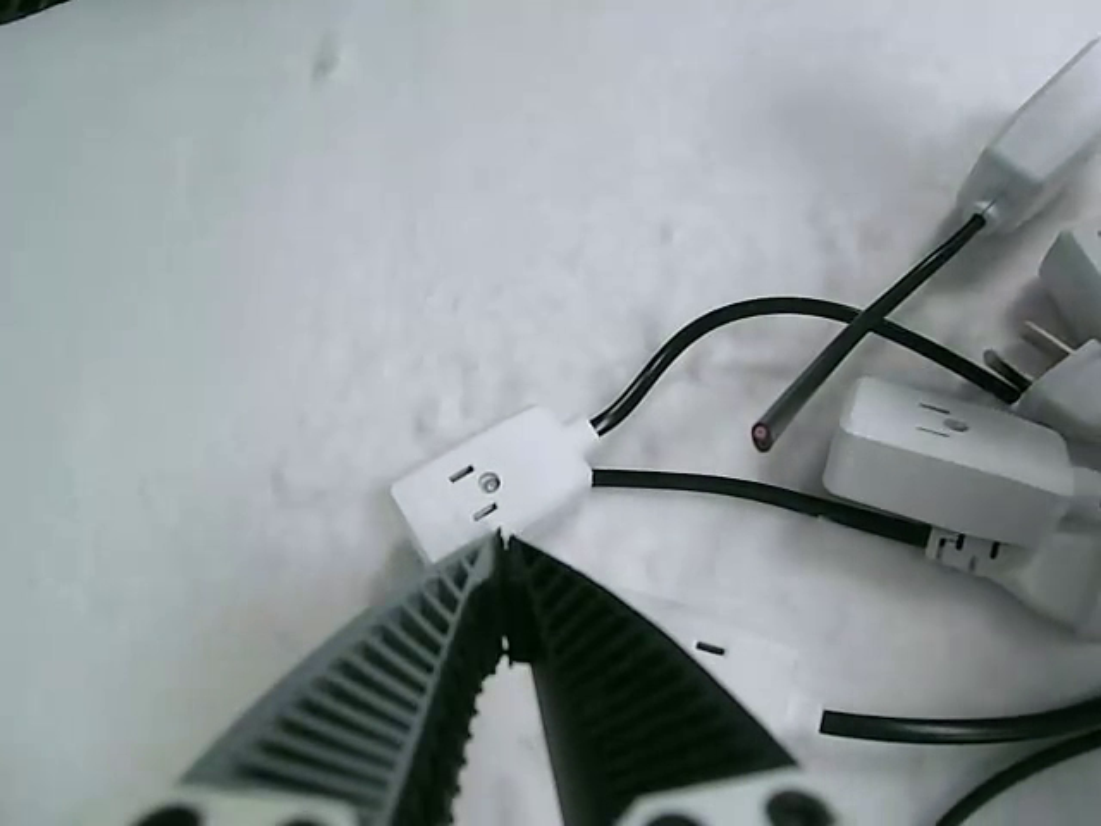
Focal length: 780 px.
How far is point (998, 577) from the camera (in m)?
0.17
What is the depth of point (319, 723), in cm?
8.9
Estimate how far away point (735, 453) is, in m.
0.19
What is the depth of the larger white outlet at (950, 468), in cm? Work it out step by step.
Real span: about 2.8 cm
Endpoints: (934, 526), (970, 404)
Apparent span = sqrt((970 - 934)^2 + (526 - 404)^2) = 127 px
Distance = focal length * real span / apparent span = 780 * 2.8 / 127 = 17.2 cm
